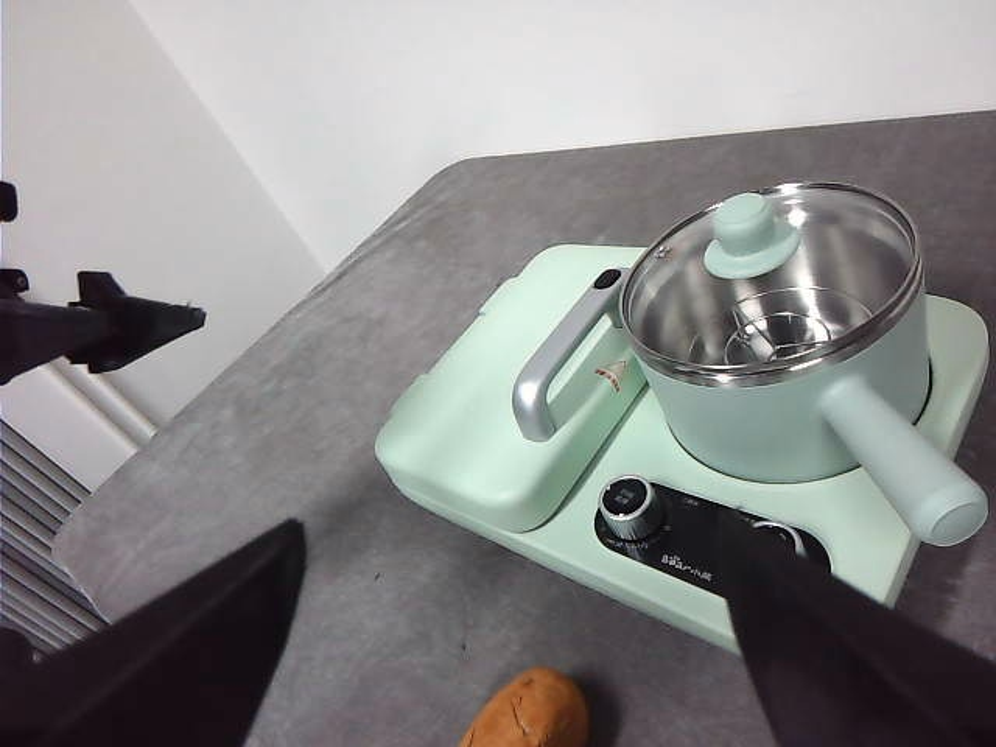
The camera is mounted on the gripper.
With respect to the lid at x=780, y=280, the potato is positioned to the left in the frame.
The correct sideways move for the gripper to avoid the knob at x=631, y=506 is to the left.
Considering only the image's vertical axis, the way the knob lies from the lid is down.
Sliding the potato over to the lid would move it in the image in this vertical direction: up.
